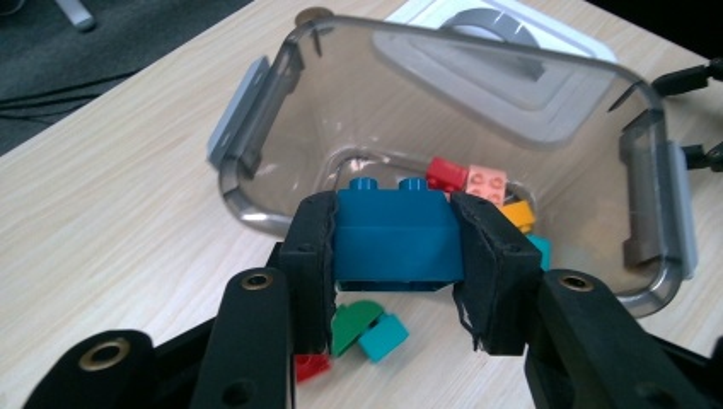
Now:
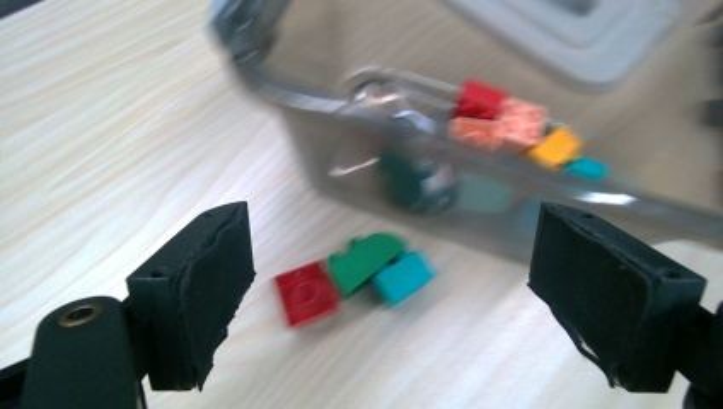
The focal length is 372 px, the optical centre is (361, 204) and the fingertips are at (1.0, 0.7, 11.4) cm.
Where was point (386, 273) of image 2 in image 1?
[368, 334]
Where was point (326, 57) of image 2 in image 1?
[307, 141]
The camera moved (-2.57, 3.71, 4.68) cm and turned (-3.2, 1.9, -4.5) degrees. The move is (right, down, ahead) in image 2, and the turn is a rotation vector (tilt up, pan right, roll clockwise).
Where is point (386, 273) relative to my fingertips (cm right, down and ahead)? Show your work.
Match in image 1: (368, 334)
Lens distortion: small
Without the rotation = (368, 334) rotated by (3.2, -1.9, 4.5) degrees = (346, 311)
Shift in x = 346 - 386 = -40 px
Pixels from centre = 346 - 361 = -15 px
Depth = (focal length × move right - pixels from centre × move ahead) / shift = (372 × (-2.57) - (-15) × 4.68) / (-40) = (-956.04 - (-70.2)) / (-40) = -885.84 / (-40) = 22.1 cm
Right of the camera = (x - centre x) × depth / focal length = (386 - 361) × 22.1 / 372 = 1.5 cm
Down from the camera = (y - centre y) × depth / focal length = (273 - 204) × 22.1 / 372 = 4.1 cm
From the fingertips = (right, down, depth) - fingertips = (1.5, 4.1, 22.1) - (1.0, 0.7, 11.4) = (0.5, 3.4, 10.7) cm
If I closed now, would that point be between the fingertips? no
